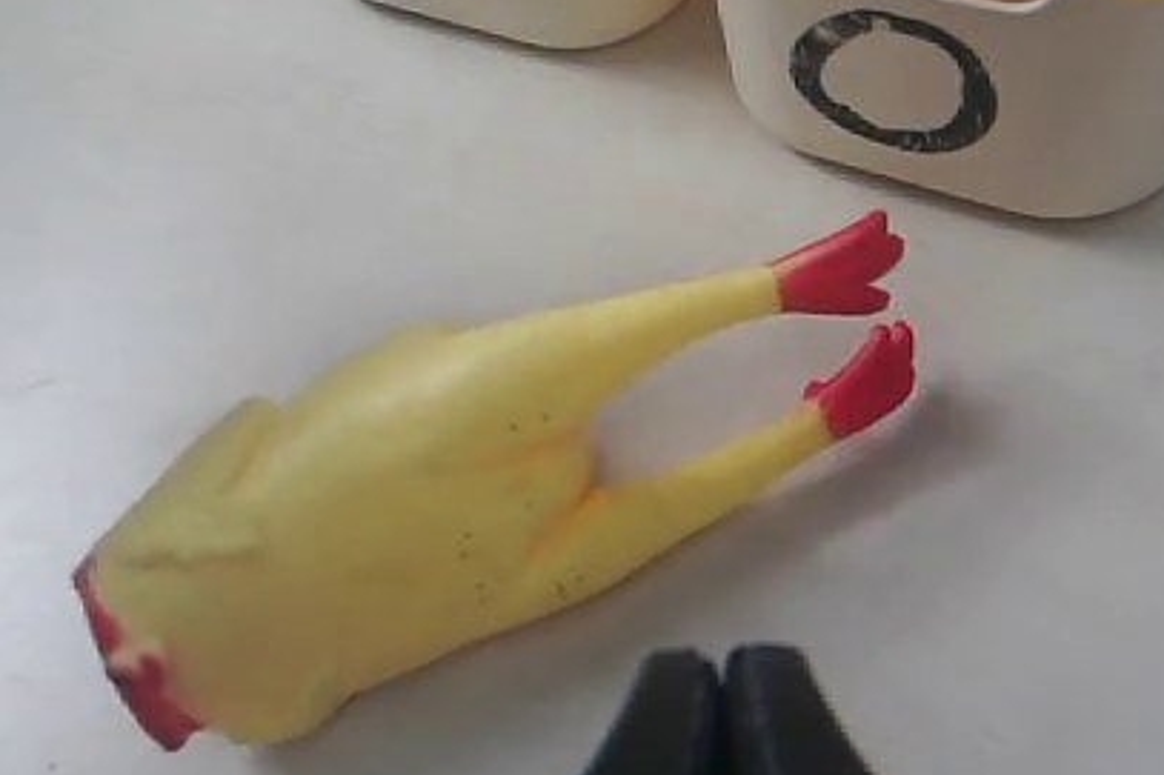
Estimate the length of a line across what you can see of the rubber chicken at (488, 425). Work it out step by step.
Actual size ≈ 8.0 cm
Opposite edges: (443, 329), (573, 602)
Size in pixels = √((573 - 443)² + (602 - 329)²) = 302 px
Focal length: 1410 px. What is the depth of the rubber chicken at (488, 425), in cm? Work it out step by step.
Distance from the camera = focal length · actual size / size in pixels = 1410 · 8.0 / 302 = 37.4 cm
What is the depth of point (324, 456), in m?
0.34
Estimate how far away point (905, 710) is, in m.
0.36
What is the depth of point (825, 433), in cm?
38.8
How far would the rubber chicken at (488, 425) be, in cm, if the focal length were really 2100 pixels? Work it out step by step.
Distance from the camera = focal length · actual size / size in pixels = 2100 · 8.0 / 302 = 55.6 cm
